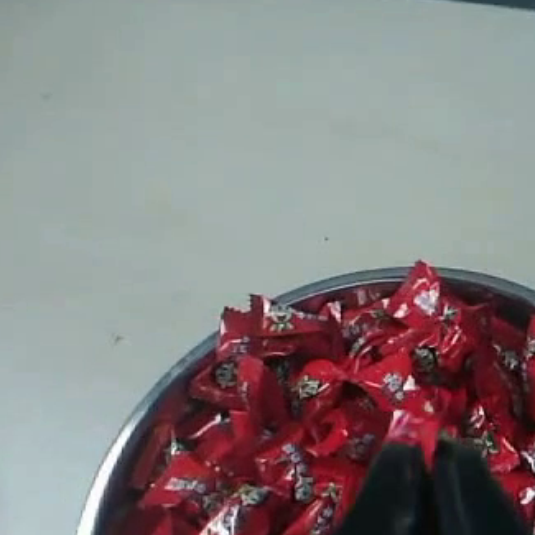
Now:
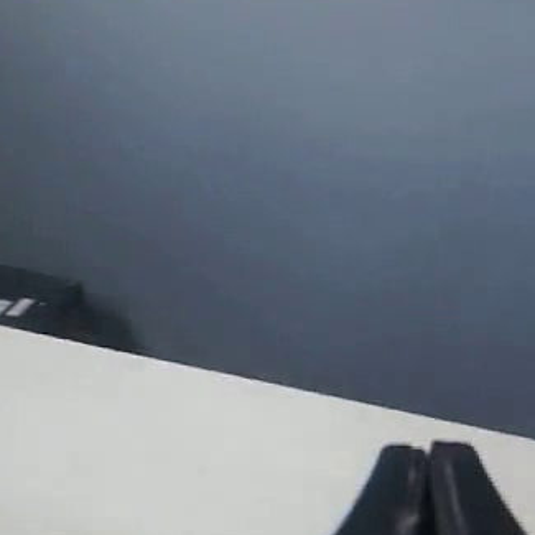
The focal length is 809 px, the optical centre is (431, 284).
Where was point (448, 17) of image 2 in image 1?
out of view
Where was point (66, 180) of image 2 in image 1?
out of view
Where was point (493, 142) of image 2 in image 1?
out of view
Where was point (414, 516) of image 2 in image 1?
on the gripper
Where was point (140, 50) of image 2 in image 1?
out of view
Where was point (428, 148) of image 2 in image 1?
out of view
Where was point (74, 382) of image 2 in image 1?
[364, 12]
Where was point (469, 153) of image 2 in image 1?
out of view
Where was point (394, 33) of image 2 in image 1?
out of view
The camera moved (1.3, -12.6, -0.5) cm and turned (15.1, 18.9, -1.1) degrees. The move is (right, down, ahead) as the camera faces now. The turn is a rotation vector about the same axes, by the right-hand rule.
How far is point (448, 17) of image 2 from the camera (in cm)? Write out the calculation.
Same point in image 1: out of view, so can't triangulate
Depth by eye ≈ 71.1 cm
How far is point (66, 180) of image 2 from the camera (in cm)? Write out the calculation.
Same point in image 1: out of view, so can't triangulate
Depth by eye ≈ 92.4 cm
